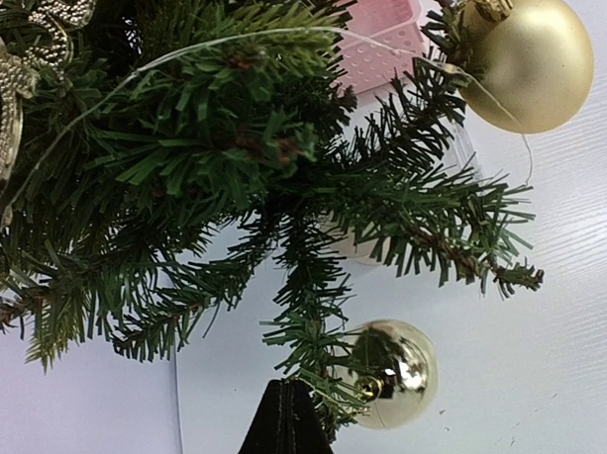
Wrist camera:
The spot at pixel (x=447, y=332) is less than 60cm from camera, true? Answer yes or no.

Yes

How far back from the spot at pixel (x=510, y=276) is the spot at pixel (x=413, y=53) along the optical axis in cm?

The depth offset of the spot at pixel (x=413, y=53) relative to the spot at pixel (x=510, y=276) is 20.8cm.

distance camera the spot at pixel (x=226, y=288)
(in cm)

The camera depth at the spot at pixel (x=226, y=288) is 14.2cm.

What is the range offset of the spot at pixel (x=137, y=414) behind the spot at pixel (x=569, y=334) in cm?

The spot at pixel (x=137, y=414) is more remote from the camera than the spot at pixel (x=569, y=334) by 17.8cm.

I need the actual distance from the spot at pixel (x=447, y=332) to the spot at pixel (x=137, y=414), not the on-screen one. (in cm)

A string stretched from the spot at pixel (x=447, y=332) to the spot at pixel (x=137, y=414) would measure 41.7cm.

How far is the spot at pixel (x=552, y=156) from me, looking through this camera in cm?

The estimated depth of the spot at pixel (x=552, y=156) from the camera is 24.9cm.

